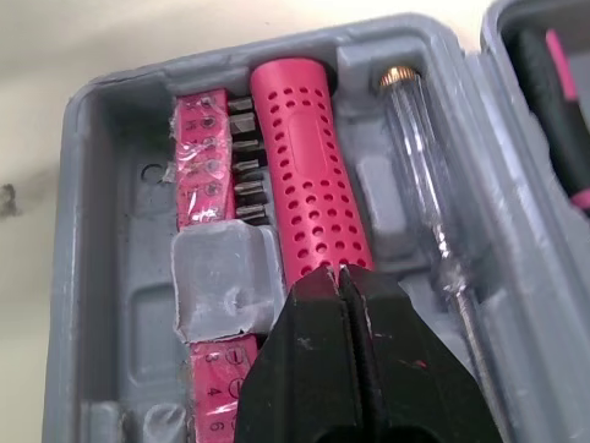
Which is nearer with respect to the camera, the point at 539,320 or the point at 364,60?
the point at 539,320

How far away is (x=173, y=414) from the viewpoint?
0.109 metres

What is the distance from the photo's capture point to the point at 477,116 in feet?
0.423

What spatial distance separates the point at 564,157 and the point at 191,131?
0.333 ft

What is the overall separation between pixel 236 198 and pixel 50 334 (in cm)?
6.0

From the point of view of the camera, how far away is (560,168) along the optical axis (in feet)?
0.397

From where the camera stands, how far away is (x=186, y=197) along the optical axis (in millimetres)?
131

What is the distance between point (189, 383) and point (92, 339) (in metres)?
0.030

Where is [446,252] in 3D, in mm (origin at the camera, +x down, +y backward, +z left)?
(8, -115, -37)

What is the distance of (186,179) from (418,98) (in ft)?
0.227

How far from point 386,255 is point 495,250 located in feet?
0.086

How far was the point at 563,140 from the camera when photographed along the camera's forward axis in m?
0.124

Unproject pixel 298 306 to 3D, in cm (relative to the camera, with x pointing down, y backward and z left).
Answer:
(1.4, -7.6, 0.0)

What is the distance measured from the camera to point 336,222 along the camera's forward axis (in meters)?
0.121

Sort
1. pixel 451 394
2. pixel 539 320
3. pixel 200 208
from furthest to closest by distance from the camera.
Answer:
1. pixel 200 208
2. pixel 539 320
3. pixel 451 394

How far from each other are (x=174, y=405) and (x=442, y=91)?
10.8 centimetres

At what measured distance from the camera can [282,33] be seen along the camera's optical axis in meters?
0.172

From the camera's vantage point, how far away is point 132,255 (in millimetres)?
134

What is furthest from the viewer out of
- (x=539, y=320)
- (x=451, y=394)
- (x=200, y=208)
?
(x=200, y=208)

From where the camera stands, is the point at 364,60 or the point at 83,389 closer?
the point at 83,389

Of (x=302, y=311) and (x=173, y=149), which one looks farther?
(x=173, y=149)

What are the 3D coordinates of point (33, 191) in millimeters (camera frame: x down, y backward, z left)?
(-10, -158, 87)

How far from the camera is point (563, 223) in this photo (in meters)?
0.113
